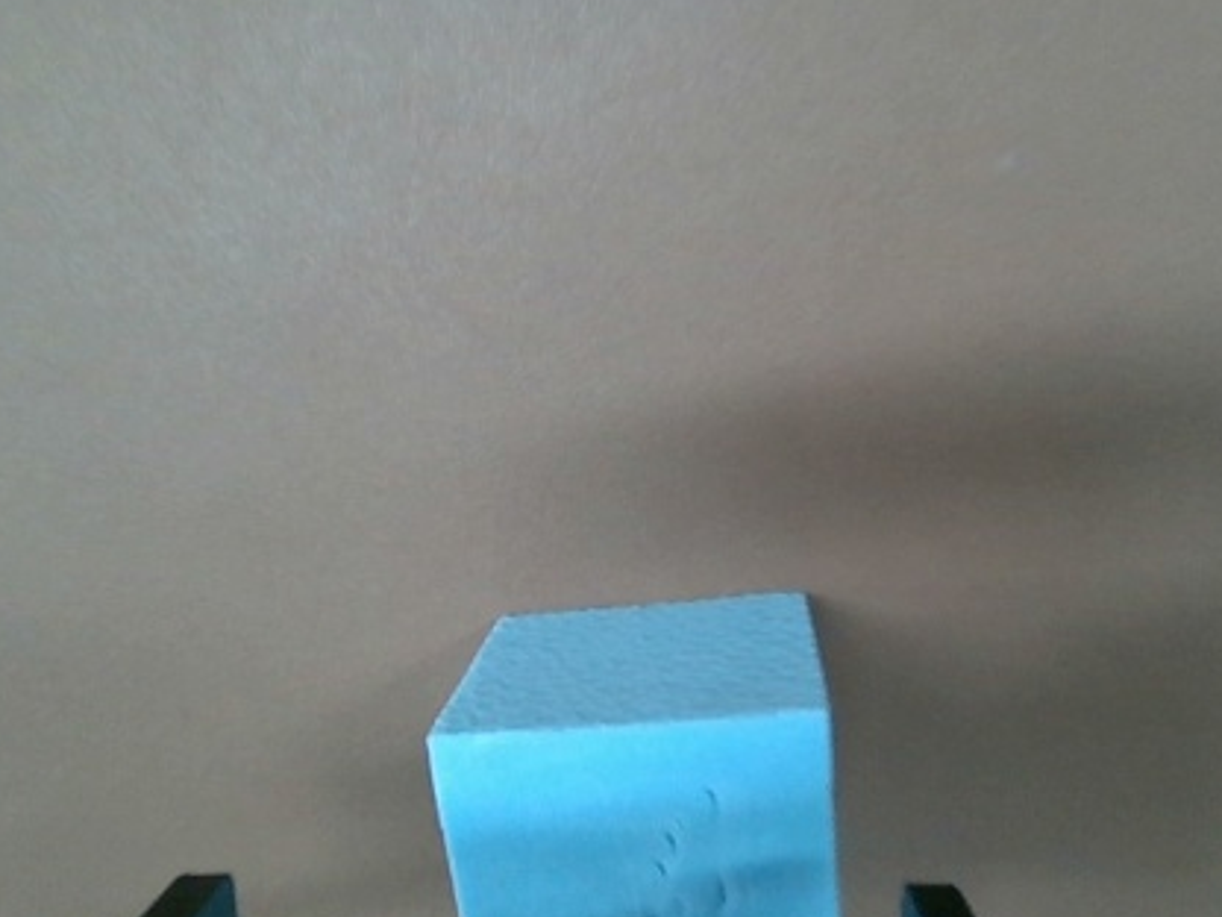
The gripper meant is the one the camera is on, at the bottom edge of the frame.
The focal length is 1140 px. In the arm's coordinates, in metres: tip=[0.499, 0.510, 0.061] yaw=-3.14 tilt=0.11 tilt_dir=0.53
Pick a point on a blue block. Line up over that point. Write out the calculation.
Blue block: pixel (630, 759)
Spot straight below the gripper: (578, 906)
Error right in the picture ≈ 0.008 m
Error up in the picture ≈ 0.025 m
Picture right, in the arm's axes = (cos(yaw), sin(yaw)) = (cos(-3.14), sin(-3.14)) = (-1.000, -0.002)
Picture up, in the arm's axes = (-sin(yaw), cos(yaw)) = (0.002, -1.000)
Move = error right · picture right + error up · picture up = 0.008 · (-1.000, -0.002) + 0.025 · (0.002, -1.000) = (-0.008, -0.025) m
New position = tip + move = (0.499, 0.510) + (-0.008, -0.025) = (0.491, 0.485) m
Distance to move = √((-0.008)² + (-0.025)²) = 0.026 m
Lined up to begin with (within 0.02 m)? 0.026 ≥ 0.02, so no
